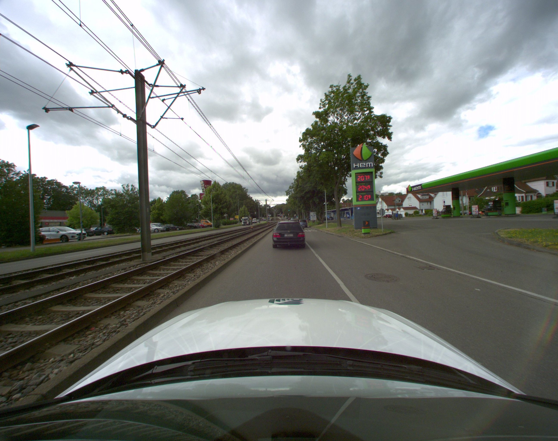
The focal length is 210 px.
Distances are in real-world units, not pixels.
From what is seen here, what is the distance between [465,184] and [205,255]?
34228 mm

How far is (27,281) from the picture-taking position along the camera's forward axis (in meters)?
6.14

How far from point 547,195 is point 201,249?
72717 millimetres

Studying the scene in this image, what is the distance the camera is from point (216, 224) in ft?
177

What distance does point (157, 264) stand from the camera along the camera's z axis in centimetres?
715

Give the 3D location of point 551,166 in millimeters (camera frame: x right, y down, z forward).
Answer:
(24621, -4730, 19170)

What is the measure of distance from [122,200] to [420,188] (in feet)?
147

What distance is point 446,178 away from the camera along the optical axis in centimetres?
2734

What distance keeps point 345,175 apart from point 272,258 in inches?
775

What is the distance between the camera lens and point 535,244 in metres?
7.82

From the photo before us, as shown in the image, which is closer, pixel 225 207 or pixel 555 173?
pixel 555 173

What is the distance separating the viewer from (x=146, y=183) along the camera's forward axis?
824 cm

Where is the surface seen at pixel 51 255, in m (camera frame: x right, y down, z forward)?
(-15.23, 2.35, 13.76)

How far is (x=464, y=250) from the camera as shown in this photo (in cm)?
827

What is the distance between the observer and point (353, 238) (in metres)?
15.7

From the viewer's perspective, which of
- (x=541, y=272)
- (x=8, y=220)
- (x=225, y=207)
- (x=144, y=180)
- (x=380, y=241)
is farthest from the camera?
(x=225, y=207)

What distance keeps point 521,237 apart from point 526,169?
56.7 feet

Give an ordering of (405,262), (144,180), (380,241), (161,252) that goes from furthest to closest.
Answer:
(380,241) → (161,252) → (144,180) → (405,262)

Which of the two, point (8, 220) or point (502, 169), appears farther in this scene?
point (502, 169)

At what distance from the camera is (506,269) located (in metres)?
5.67

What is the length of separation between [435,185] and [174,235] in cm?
3759

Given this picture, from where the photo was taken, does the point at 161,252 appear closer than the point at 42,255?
Yes

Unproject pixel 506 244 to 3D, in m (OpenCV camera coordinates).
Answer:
(9.33, 1.05, 8.72)
